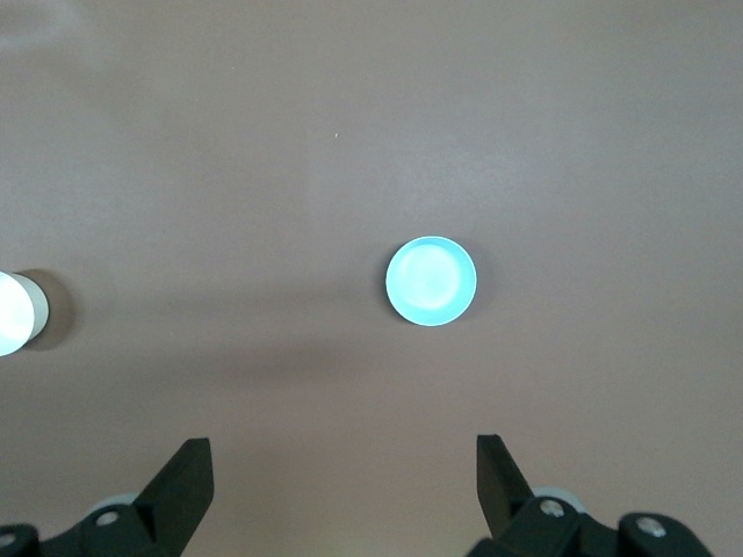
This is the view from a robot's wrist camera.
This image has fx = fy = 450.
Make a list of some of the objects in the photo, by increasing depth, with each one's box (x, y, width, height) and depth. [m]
white cup: [0, 272, 49, 84]; 0.609 m
light blue round lid: [387, 236, 90, 90]; 0.637 m

